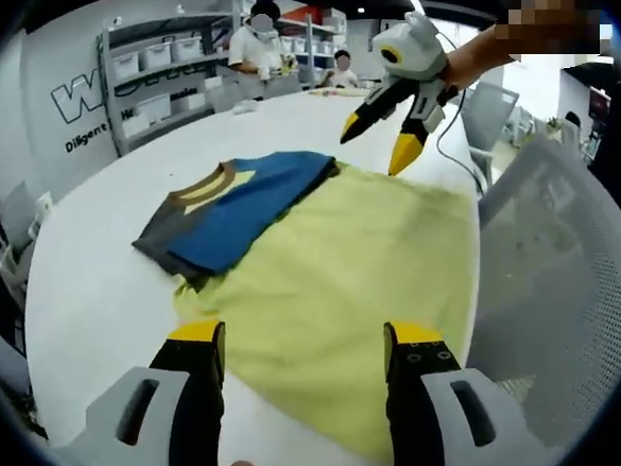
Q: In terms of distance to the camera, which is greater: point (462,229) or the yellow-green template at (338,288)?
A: Point (462,229)
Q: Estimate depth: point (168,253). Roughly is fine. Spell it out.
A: Nine inches
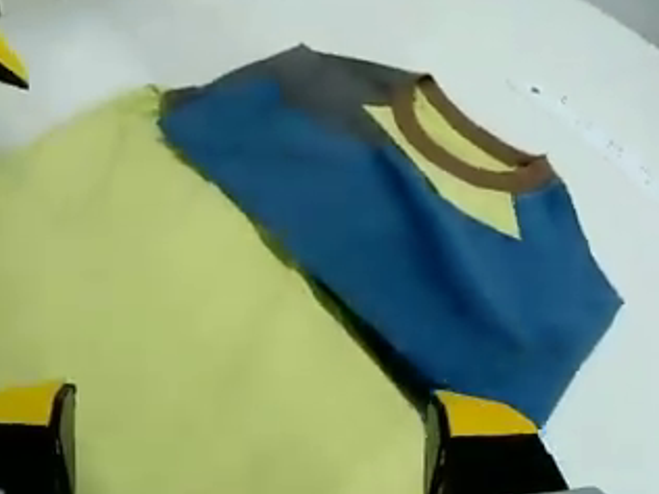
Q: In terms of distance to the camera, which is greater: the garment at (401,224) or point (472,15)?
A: Point (472,15)
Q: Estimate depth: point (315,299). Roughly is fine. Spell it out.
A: Nine inches
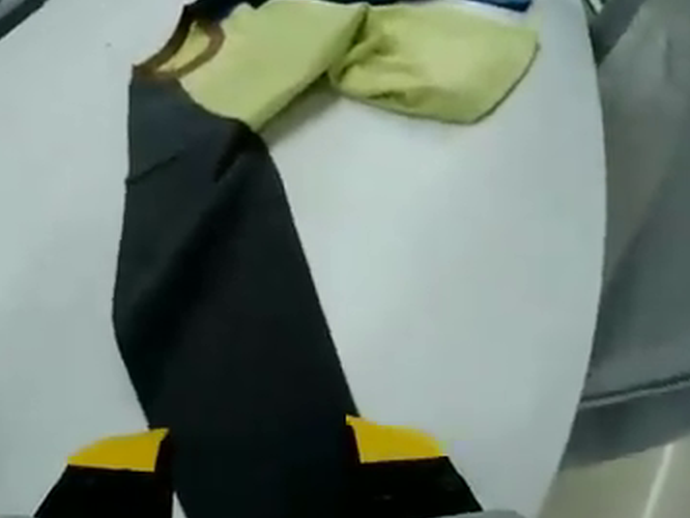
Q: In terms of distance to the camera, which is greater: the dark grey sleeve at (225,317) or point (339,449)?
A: The dark grey sleeve at (225,317)
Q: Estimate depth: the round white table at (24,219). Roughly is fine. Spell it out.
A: Eleven inches
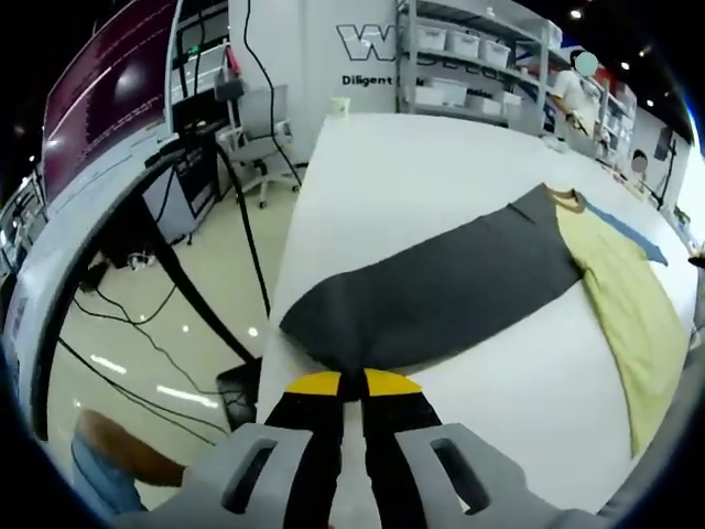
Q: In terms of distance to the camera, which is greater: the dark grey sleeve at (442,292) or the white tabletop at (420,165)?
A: The white tabletop
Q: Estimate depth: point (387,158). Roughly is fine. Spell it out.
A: Sixteen inches
